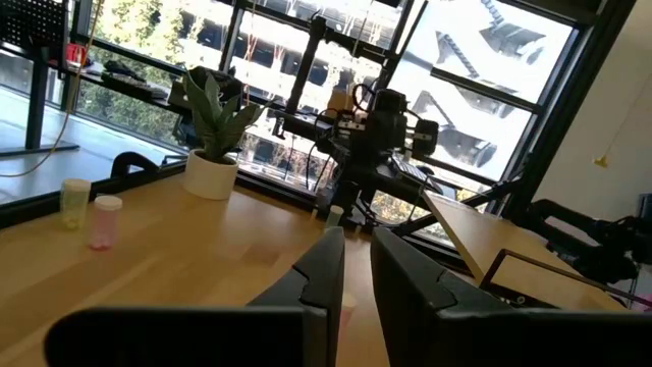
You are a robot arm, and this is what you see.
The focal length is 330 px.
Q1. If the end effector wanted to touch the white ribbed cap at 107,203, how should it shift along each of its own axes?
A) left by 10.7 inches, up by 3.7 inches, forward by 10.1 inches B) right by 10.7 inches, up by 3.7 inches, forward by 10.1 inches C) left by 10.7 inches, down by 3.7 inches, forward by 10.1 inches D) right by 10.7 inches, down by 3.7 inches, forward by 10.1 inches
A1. C)

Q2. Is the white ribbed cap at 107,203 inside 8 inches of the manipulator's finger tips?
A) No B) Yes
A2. A)

